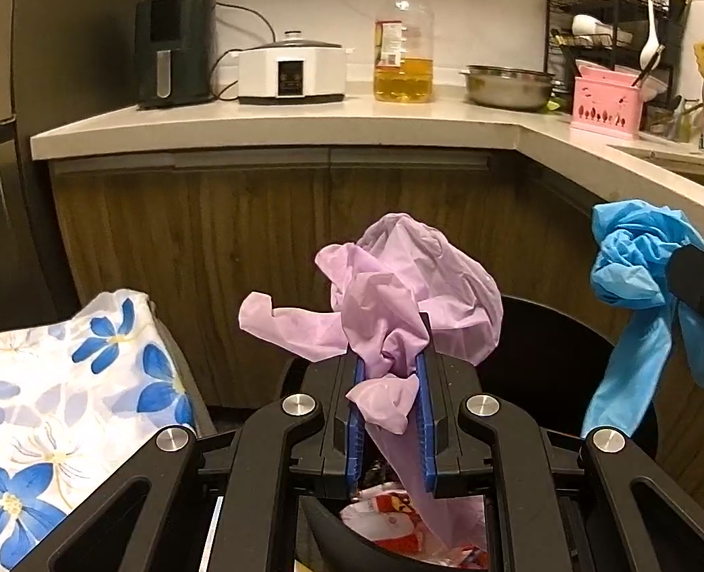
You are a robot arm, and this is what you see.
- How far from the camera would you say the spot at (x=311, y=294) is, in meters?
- Roughly 0.821 meters.
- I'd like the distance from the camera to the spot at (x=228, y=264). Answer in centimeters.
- About 78.2 centimeters.
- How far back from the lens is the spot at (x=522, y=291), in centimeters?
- About 71.6 centimeters.
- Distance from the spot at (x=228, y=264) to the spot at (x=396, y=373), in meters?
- Straight line: 0.724 meters.
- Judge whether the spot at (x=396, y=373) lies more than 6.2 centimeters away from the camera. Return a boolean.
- True
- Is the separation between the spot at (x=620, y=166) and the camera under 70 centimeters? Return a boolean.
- True
